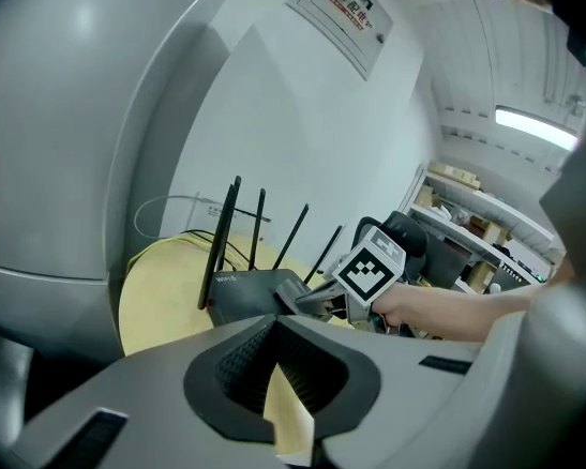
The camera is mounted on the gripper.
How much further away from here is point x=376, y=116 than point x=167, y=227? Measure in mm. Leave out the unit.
216
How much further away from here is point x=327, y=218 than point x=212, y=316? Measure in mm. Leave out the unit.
635
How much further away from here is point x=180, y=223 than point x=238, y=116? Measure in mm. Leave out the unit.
67
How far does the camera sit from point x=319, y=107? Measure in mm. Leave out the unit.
541
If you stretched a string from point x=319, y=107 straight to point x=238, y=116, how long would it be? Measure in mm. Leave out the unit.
328
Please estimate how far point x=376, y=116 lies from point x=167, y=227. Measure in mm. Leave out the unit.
1093
